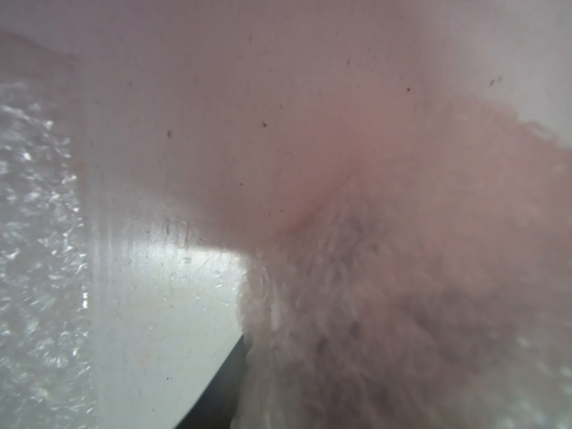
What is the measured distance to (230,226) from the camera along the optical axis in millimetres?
111

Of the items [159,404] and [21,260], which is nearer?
[21,260]

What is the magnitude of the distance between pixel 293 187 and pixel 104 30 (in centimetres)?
7.8

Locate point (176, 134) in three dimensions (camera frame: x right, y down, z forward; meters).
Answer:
(-0.039, -0.027, 0.090)

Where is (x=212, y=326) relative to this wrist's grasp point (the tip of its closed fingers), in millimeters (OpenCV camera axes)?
(-46, 7, 36)

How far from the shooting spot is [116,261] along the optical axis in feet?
0.343

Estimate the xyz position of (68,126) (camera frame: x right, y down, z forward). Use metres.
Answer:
(-0.070, -0.027, 0.083)

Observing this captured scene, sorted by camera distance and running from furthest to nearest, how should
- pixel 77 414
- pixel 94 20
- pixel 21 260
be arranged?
pixel 77 414
pixel 21 260
pixel 94 20

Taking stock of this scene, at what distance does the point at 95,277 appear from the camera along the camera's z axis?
105 mm

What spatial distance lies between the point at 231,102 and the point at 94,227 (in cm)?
6.9

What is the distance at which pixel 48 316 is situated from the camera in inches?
4.24

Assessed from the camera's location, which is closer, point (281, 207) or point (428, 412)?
point (428, 412)

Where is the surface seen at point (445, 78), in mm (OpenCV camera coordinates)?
(75, -60, 106)

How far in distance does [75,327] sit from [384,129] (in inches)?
6.34

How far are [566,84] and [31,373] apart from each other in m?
0.307

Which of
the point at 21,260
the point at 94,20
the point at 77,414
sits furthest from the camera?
the point at 77,414

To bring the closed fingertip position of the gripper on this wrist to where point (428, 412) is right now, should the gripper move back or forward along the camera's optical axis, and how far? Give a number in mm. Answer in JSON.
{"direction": "back", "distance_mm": 19}

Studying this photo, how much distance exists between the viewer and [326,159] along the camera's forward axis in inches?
4.24

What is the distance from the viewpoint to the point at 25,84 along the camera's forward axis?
7.6 centimetres

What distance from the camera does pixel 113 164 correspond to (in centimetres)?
9.0

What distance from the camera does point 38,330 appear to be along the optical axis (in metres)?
0.109

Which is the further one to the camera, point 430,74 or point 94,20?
point 430,74

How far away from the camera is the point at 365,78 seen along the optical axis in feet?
0.319

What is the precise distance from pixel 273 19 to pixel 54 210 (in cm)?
10.0

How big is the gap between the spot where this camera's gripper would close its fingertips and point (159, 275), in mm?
69

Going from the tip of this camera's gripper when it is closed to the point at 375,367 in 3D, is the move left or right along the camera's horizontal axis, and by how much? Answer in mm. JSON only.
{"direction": "right", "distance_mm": 20}
